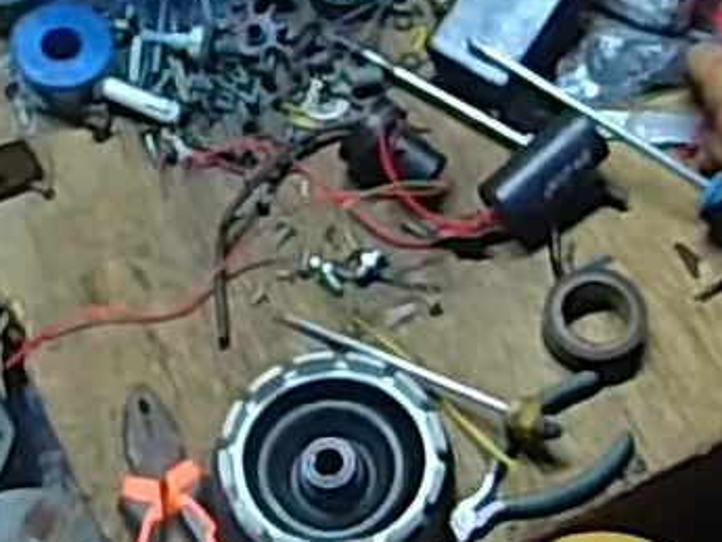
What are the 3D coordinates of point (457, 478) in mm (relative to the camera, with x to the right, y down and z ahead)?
(46, 100, 643)

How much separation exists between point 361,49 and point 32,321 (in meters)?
0.238

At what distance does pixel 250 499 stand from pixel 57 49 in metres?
0.289

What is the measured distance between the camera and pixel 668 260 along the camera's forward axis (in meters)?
0.689

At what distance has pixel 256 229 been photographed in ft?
2.314

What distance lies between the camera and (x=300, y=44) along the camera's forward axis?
765 millimetres

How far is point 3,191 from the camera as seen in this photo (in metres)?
0.723

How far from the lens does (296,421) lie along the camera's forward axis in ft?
2.021

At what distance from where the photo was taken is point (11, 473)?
93.9 cm

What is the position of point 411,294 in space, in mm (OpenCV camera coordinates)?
(26, 12, 683)

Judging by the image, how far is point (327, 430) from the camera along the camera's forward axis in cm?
61.5

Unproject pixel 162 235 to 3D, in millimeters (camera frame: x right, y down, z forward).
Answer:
(-105, -19, 712)

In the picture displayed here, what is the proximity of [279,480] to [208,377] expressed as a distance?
0.077 metres

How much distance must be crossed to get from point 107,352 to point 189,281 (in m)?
0.056

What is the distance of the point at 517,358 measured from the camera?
2.199ft

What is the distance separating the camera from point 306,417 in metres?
0.617

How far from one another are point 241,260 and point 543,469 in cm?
18.9

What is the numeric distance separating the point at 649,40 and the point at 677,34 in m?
0.018
